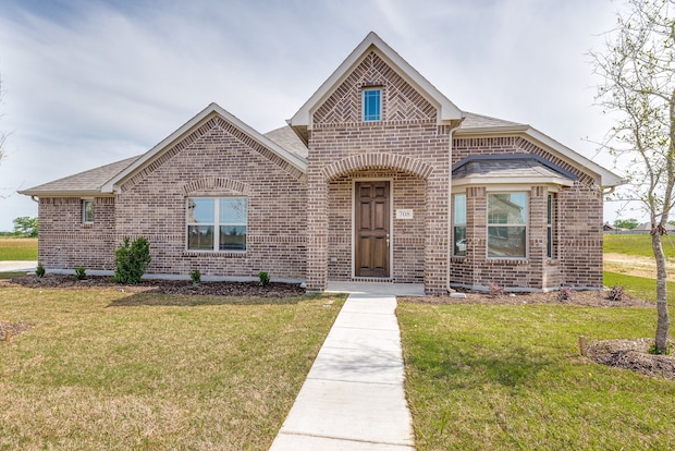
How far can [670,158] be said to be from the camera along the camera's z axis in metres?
4.39

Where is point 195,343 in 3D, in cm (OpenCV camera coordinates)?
(-213, 177, 510)

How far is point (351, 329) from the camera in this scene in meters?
5.85

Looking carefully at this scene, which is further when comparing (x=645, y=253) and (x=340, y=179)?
(x=645, y=253)

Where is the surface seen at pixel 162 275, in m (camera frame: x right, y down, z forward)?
(-5.72, 1.61, 11.10)

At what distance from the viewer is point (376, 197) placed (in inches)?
405

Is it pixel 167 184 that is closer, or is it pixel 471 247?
pixel 471 247

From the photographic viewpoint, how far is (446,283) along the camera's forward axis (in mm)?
8460

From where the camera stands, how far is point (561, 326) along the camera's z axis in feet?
19.8

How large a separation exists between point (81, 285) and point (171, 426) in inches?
375

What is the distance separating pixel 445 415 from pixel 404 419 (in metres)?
0.39

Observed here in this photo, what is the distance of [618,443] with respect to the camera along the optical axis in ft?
9.12

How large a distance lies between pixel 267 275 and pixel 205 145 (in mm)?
4676

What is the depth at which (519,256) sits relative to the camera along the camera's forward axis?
9.31m

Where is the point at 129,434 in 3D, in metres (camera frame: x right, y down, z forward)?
(-1.76, 1.76, 2.88)

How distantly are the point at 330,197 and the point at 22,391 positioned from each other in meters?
7.92

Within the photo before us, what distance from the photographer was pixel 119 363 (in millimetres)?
4404

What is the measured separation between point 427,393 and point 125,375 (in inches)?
137

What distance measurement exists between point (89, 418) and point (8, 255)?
25832mm

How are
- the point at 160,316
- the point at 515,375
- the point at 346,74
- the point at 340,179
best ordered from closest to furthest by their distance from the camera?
the point at 515,375 → the point at 160,316 → the point at 346,74 → the point at 340,179

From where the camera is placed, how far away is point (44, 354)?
4.71 metres

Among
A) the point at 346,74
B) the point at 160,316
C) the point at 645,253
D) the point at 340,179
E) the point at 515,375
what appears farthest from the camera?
the point at 645,253

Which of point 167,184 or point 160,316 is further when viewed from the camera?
point 167,184
